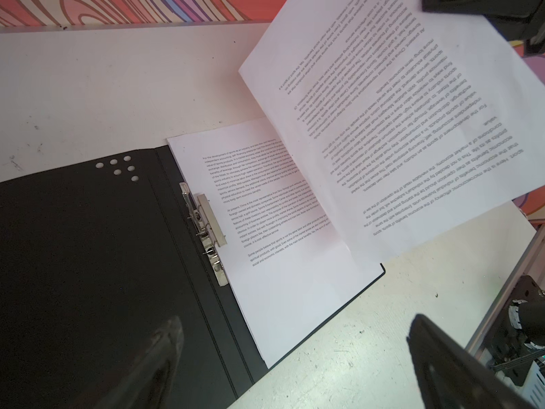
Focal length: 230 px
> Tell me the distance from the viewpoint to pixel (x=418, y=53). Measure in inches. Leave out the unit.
7.6
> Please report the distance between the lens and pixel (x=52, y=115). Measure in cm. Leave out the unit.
32.6
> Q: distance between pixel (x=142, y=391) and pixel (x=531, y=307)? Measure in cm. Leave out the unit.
54.0
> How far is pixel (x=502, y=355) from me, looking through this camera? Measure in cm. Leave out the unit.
32.5
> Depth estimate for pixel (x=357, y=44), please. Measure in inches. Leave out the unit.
8.6
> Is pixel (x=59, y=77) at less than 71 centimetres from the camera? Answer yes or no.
yes
